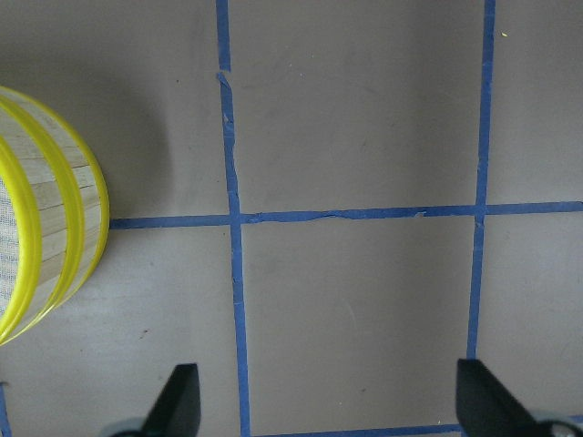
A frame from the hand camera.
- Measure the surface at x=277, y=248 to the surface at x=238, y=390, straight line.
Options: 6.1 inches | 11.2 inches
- 6.1 inches
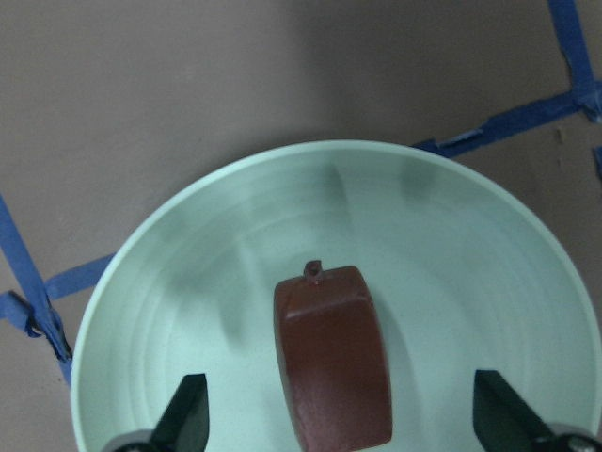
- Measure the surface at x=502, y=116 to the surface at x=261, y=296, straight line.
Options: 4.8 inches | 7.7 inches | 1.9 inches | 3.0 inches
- 4.8 inches
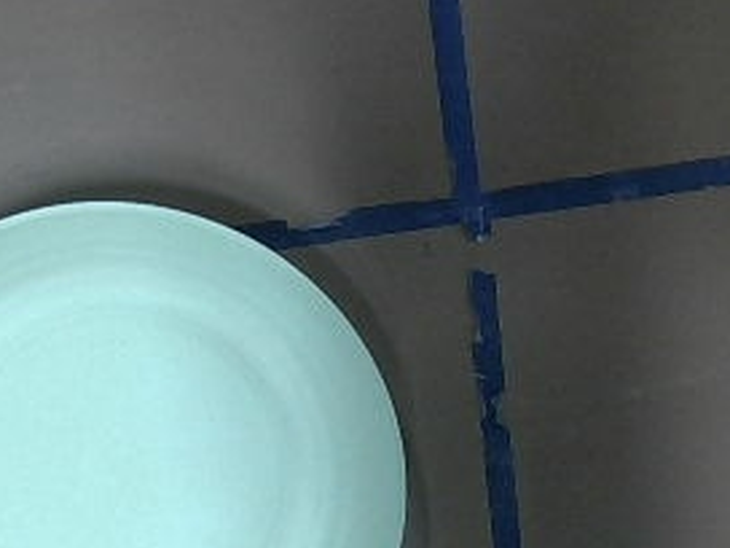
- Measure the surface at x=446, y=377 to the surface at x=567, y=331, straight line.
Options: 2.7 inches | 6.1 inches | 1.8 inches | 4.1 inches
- 1.8 inches
